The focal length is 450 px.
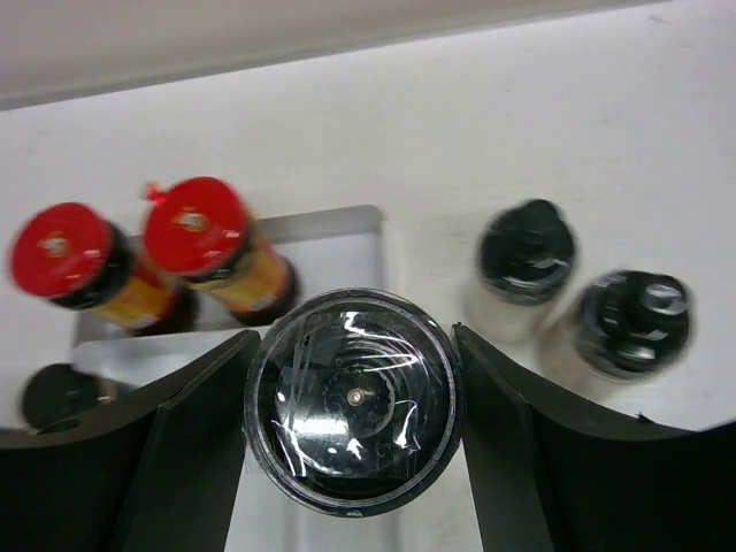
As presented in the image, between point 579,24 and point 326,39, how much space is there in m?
0.270

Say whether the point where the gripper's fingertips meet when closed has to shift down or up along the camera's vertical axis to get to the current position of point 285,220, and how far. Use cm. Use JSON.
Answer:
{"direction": "up", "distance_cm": 7.0}

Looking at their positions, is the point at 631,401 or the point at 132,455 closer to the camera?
the point at 132,455

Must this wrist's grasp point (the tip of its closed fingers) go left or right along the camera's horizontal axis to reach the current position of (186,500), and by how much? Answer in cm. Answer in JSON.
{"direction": "left", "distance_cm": 3.1}

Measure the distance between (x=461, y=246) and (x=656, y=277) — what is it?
0.598 ft

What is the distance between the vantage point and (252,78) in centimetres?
50.4

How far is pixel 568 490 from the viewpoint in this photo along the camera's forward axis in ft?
0.203

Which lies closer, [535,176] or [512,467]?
[512,467]

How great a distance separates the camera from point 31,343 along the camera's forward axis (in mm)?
418

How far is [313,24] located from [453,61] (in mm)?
161

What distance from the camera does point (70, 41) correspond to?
50.1 centimetres

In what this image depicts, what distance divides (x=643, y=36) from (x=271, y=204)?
0.404 m

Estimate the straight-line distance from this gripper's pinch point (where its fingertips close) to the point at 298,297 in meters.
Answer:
0.237

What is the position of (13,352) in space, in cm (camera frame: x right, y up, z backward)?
(-33.4, -6.8, -41.8)

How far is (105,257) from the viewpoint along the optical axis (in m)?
0.284

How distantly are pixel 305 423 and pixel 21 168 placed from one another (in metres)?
0.563

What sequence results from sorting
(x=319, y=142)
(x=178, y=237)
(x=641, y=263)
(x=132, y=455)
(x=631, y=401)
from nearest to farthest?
(x=132, y=455) < (x=178, y=237) < (x=631, y=401) < (x=641, y=263) < (x=319, y=142)

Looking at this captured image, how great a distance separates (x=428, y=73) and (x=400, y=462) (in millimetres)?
439

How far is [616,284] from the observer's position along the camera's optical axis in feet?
0.785

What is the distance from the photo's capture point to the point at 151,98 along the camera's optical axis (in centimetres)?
51.8

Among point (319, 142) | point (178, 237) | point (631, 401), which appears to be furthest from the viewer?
point (319, 142)

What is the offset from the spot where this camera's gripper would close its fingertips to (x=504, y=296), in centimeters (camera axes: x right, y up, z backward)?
(8.5, 1.0, -12.0)

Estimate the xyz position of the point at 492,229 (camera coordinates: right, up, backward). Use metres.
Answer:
(0.073, 0.030, -0.269)

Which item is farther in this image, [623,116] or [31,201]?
[31,201]

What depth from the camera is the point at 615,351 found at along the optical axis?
0.237 meters

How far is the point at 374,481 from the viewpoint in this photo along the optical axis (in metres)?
0.120

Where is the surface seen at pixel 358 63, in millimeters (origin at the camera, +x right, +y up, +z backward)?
(-13, 234, -487)
